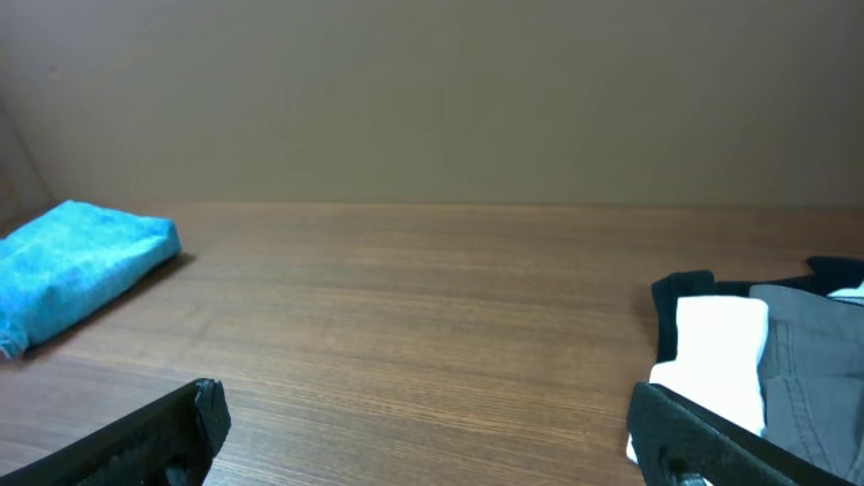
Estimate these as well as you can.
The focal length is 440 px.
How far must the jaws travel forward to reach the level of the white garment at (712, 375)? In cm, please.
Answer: 15.1
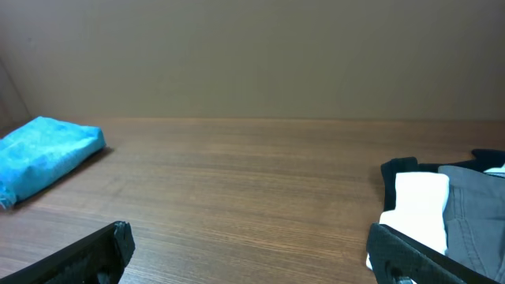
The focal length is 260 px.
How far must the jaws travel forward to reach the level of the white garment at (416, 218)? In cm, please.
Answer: 15.2
